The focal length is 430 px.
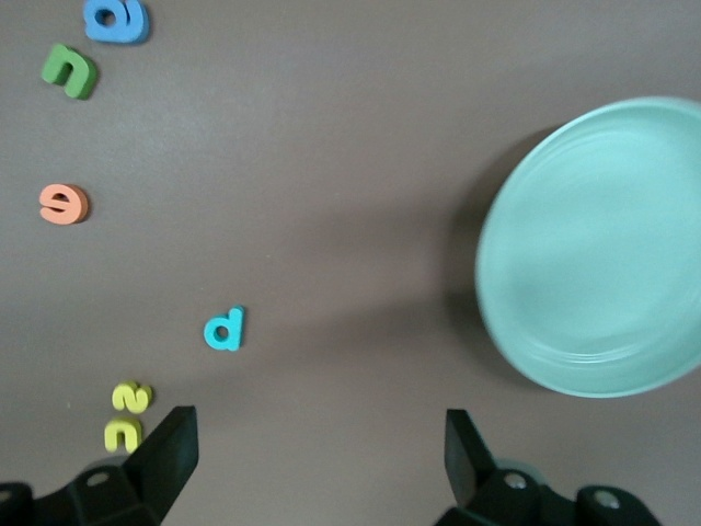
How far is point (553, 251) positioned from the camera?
0.954 feet

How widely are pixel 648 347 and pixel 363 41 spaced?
0.295 metres

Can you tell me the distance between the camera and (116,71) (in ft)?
0.849

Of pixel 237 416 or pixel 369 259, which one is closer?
pixel 369 259

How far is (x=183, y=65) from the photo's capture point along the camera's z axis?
26.0 centimetres

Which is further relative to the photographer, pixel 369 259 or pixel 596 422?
pixel 596 422

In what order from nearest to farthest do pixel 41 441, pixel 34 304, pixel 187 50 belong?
pixel 187 50 → pixel 34 304 → pixel 41 441

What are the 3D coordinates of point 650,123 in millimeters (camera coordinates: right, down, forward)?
(189, -90, 267)

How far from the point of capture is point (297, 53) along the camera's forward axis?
261 mm

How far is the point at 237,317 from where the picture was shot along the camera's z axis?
0.290 m

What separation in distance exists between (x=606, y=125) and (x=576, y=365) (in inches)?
6.56

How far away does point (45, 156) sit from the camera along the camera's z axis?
0.268 m

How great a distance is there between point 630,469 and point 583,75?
309mm

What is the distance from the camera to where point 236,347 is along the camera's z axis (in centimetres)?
29.5

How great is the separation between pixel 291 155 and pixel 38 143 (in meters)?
0.160

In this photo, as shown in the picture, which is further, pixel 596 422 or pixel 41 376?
pixel 596 422

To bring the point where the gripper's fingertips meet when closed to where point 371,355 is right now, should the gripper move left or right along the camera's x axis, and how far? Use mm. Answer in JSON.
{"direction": "right", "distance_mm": 24}

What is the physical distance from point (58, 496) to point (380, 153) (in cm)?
23.5

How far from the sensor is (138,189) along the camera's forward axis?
27.6 cm

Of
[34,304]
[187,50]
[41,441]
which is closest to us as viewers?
[187,50]

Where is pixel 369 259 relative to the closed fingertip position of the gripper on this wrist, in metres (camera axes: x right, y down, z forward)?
(0.022, -0.064, 0.130)

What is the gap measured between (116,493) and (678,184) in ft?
1.145

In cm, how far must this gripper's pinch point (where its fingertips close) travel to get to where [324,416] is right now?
16.6

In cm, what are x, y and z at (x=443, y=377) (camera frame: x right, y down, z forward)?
(6.7, 8.4, 31.7)

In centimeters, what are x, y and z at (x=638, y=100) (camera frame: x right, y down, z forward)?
(18.8, -10.9, 27.7)

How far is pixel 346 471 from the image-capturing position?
332 mm

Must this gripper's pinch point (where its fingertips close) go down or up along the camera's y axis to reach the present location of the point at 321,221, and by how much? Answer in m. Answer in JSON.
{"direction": "up", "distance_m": 0.089}
